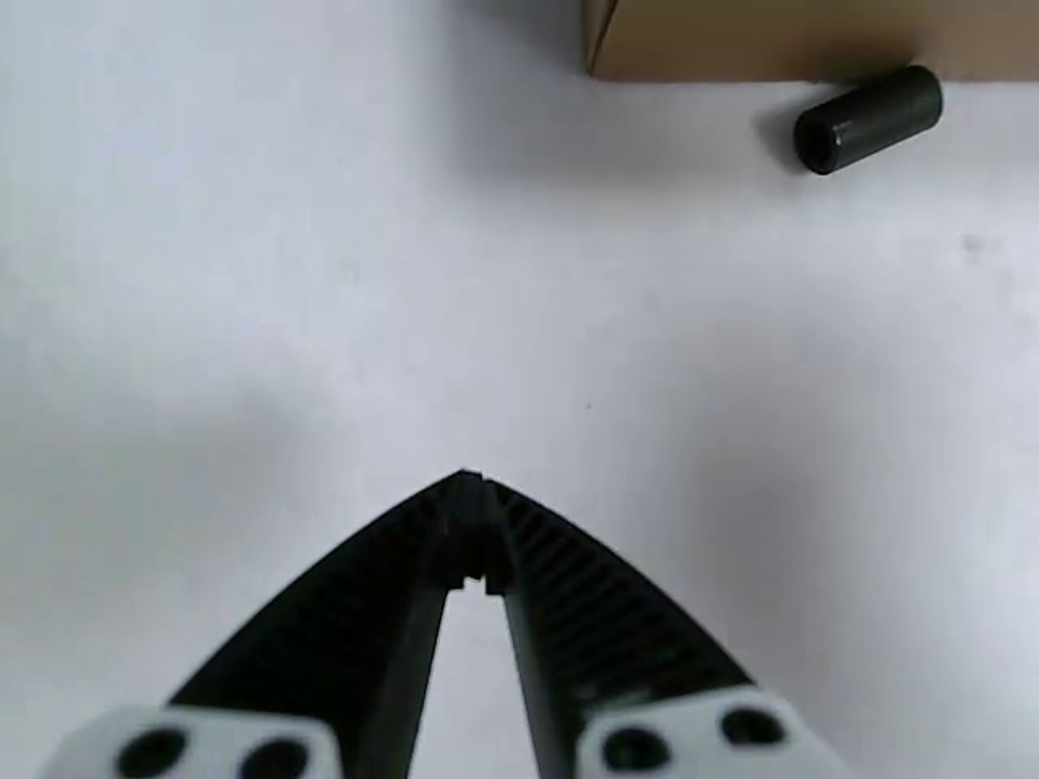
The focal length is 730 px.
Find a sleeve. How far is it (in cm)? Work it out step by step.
Location: (866, 120)
Edges: (854, 86), (882, 150)
Apparent size = sqrt((882 - 854)^2 + (150 - 86)^2) = 70 px
Physical size: about 1.8 cm
Distance from the camera = focal length * physical size / apparent size = 730 * 1.8 / 70 = 18.8 cm
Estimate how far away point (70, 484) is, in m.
0.178
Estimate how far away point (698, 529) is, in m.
0.188
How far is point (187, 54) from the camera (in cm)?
19.6
